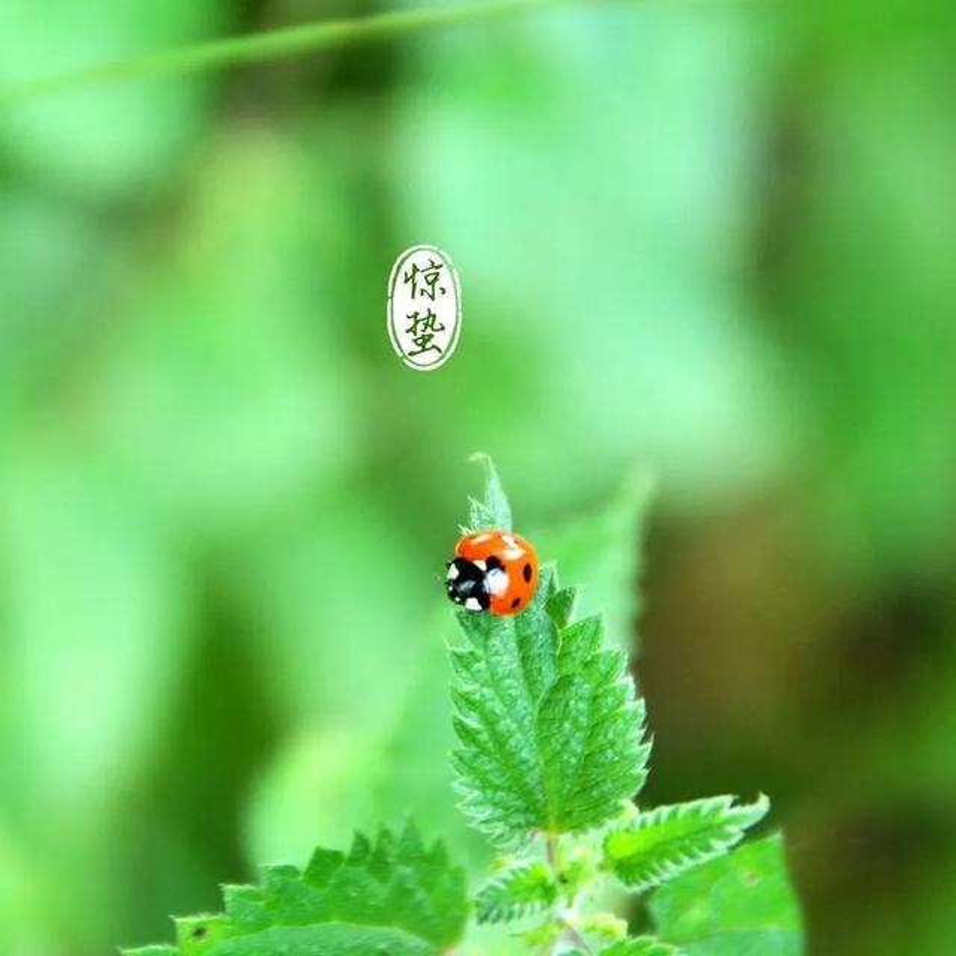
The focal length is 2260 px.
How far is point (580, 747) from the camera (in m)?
0.161
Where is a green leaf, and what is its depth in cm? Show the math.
Pixel: (541, 717)
Opposite edges: (490, 469), (559, 831)
Size in the image = √((559 - 490)² + (831 - 469)²) = 369 px
Actual size ≈ 2.6 cm
Distance = focal length × actual size / size in the image = 2260 × 2.6 / 369 = 15.9 cm
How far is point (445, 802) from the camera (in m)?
0.214
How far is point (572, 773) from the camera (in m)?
0.162
